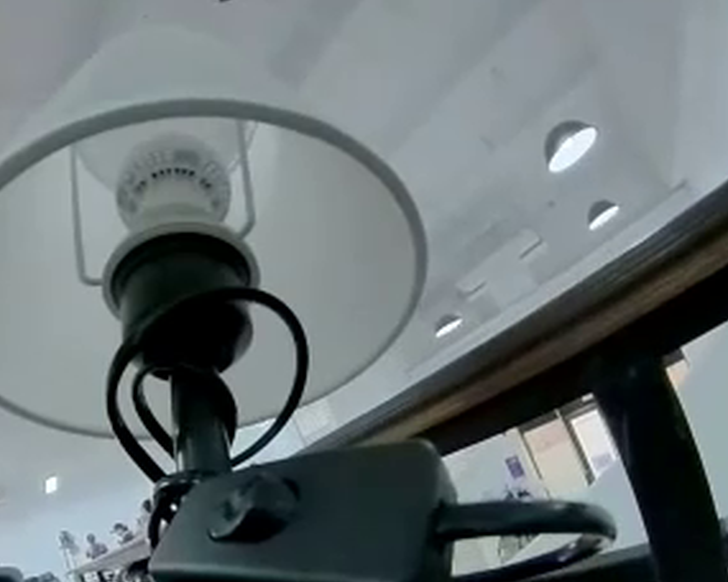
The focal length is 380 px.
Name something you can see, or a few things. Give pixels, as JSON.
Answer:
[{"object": "shade", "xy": [338, 259]}]

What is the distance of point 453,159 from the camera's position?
462.8cm

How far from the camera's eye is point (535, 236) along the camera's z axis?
19.436 feet

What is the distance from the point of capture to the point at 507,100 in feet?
13.695

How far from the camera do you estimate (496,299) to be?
6.393 metres

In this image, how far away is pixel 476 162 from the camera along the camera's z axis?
4.775 metres

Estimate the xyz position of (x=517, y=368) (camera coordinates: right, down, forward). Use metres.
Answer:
(0.130, 0.059, 0.325)

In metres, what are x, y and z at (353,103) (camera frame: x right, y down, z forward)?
(-0.037, -1.674, 3.559)

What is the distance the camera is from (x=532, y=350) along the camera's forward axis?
0.319 meters

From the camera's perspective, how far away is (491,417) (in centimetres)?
34.2

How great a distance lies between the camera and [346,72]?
3.284 m
